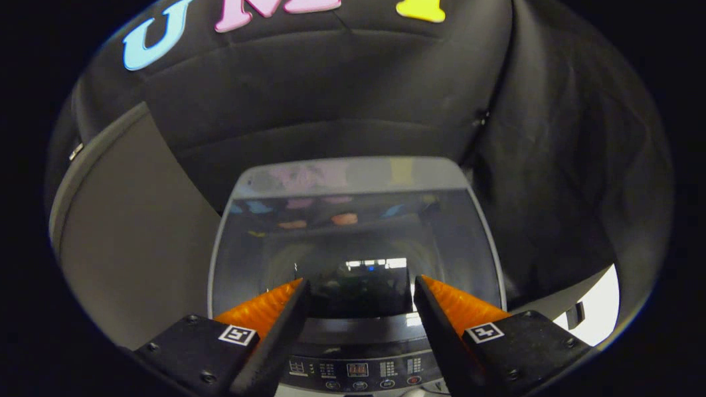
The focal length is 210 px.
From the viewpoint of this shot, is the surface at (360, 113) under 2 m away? yes
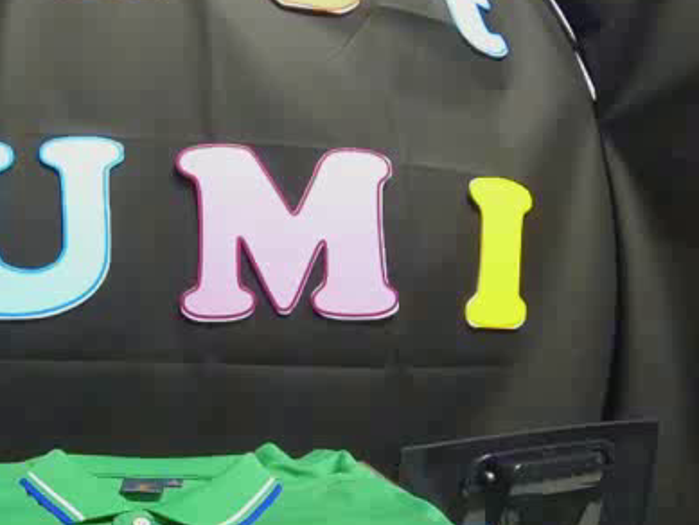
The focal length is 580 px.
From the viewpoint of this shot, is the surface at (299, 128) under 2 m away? yes
